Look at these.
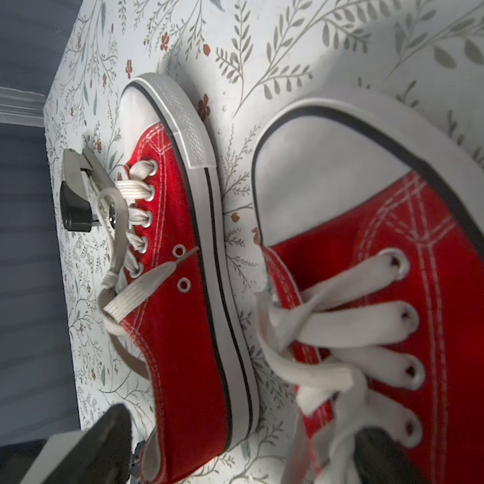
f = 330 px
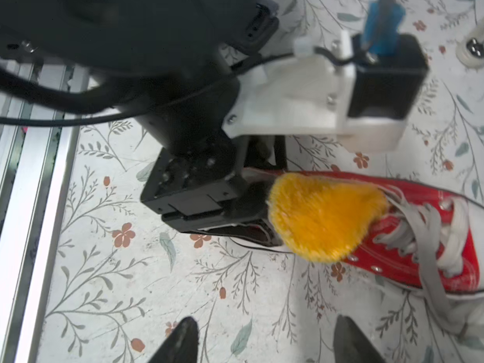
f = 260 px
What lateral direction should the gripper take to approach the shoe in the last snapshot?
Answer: Right.
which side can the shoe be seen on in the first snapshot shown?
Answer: Left.
